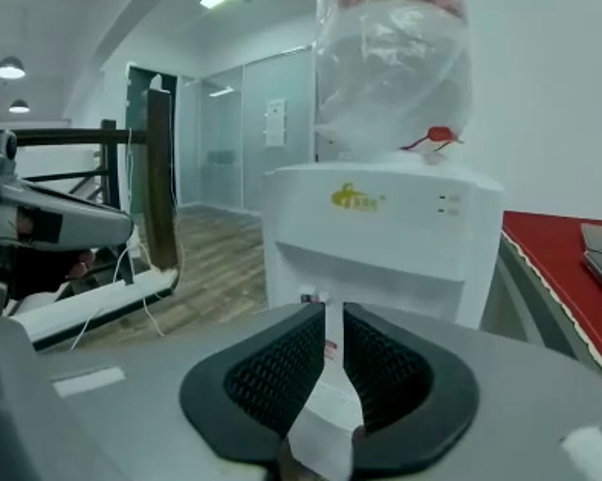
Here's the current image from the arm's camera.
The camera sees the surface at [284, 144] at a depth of 2.795 m.
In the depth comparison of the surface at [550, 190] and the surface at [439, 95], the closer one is the surface at [439, 95].
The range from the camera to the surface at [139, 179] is 1.305 m.
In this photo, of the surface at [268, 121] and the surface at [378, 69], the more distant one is the surface at [268, 121].
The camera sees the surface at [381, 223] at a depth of 0.220 m.
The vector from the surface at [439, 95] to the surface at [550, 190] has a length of 0.378 m.
